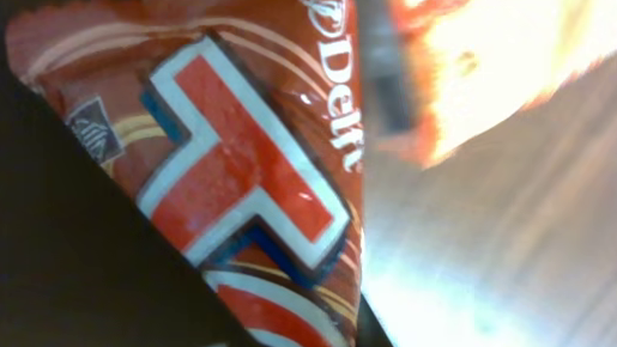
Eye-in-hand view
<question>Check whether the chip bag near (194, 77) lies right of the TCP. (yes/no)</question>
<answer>No.</answer>
